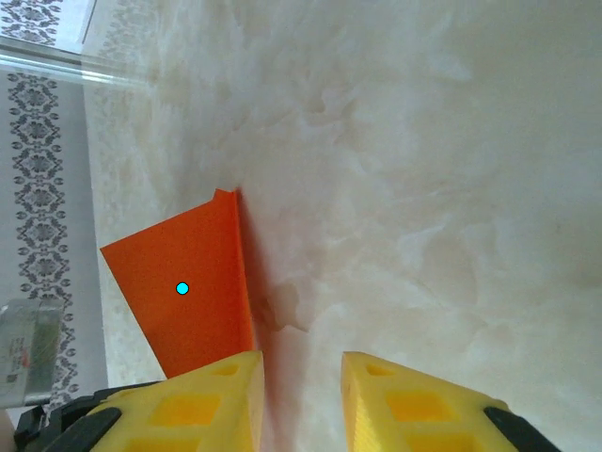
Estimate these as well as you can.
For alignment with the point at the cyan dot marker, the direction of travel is left.
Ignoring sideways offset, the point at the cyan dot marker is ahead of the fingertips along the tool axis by 4.6 in.
